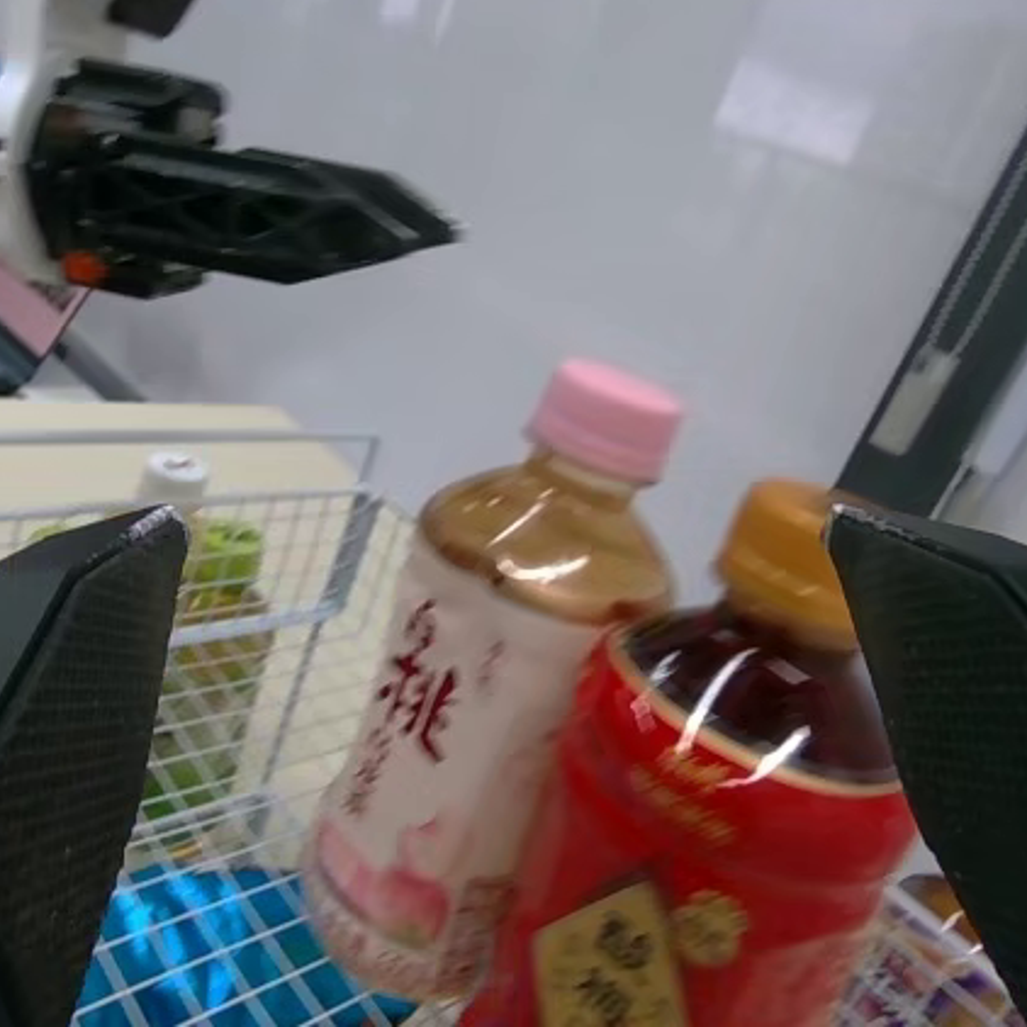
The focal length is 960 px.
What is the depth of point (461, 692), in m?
0.201
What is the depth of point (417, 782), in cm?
20.7
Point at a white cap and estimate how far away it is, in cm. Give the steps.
Position in the image: (174, 478)
Opposite edges: (141, 478), (206, 482)
Size in pixels = √((206 − 141)² + (482 − 478)²) = 65 px
Actual size ≈ 2.9 cm
Depth = focal length × actual size / size in pixels = 960 × 2.9 / 65 = 42.8 cm
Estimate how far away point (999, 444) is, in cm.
64.8
